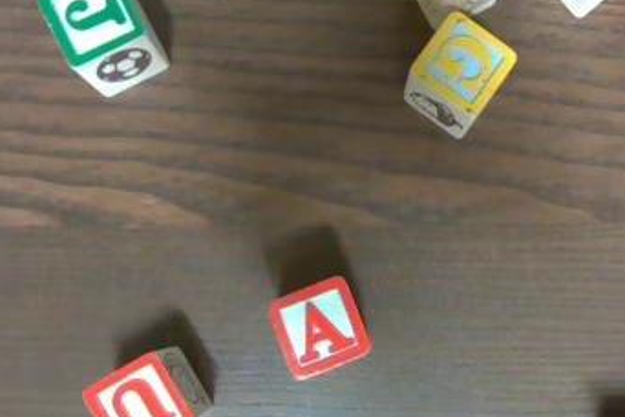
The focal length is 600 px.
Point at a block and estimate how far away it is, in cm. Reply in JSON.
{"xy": [92, 11], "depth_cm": 21.5}
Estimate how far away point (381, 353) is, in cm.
24.6
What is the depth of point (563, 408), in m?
0.248
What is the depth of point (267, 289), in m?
0.245
